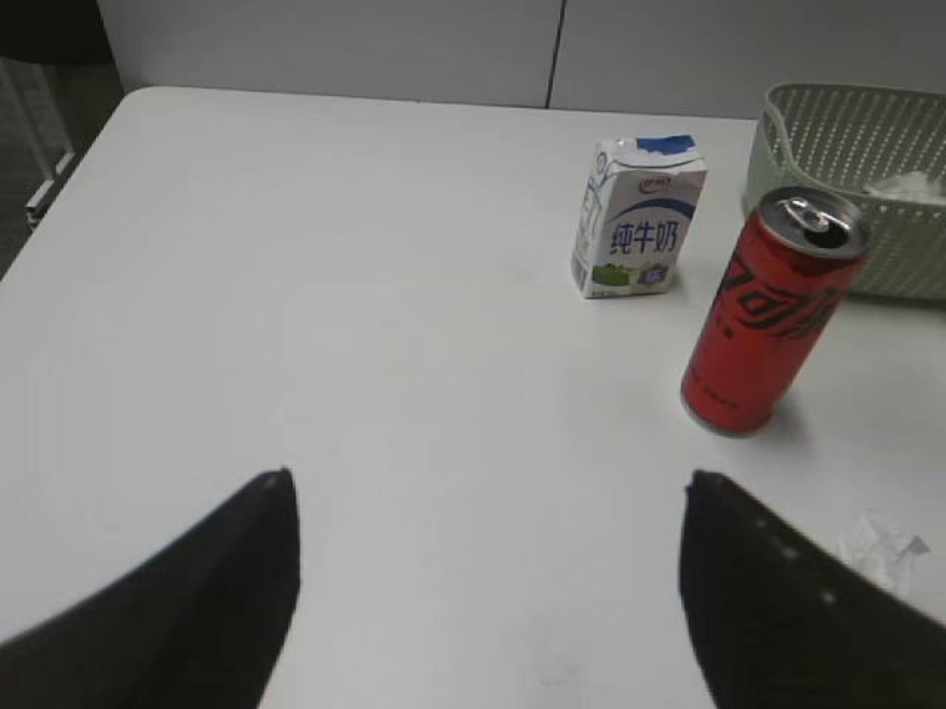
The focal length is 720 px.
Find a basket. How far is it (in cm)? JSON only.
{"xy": [858, 176], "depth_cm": 62.4}
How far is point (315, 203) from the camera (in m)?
0.56
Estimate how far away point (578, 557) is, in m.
0.36
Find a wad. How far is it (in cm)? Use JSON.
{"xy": [886, 544], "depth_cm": 34.3}
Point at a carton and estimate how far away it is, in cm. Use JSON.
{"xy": [640, 219], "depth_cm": 45.6}
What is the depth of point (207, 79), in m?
0.68
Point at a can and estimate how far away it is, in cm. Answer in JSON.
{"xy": [766, 318], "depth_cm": 36.3}
